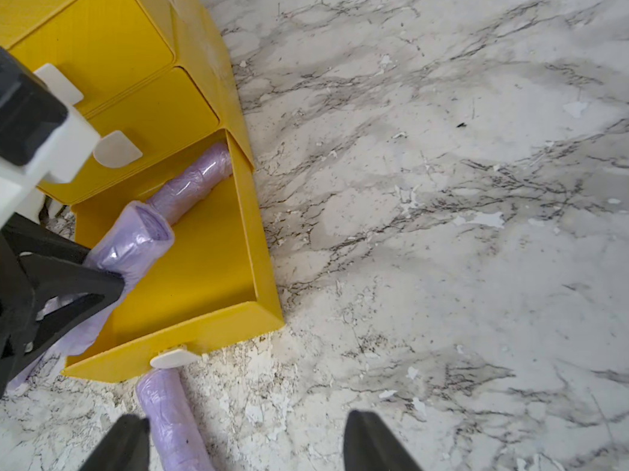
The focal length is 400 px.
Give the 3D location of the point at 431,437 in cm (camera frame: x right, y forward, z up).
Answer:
(7.1, 29.0, -12.1)

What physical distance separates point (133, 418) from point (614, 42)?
0.431 m

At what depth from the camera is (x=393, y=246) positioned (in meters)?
0.349

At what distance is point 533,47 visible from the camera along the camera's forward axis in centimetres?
38.6

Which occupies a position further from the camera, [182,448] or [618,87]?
[618,87]

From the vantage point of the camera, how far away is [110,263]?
0.216m

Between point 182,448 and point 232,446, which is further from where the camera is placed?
point 232,446

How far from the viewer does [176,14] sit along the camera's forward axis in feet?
1.038

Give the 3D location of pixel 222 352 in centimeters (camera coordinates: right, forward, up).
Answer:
(-8.3, 35.2, -9.5)

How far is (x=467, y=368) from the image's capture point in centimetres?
30.1

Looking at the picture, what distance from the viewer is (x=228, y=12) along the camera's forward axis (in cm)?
55.4

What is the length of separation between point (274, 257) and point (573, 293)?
214 mm

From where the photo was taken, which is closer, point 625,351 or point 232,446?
point 625,351

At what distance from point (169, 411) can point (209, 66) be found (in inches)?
11.41

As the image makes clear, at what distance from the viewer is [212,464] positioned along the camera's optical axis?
31.6 centimetres

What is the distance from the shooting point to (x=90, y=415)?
0.362 m

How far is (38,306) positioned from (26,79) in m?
0.091

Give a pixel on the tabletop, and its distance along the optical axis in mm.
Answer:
[530, 165], 345 mm
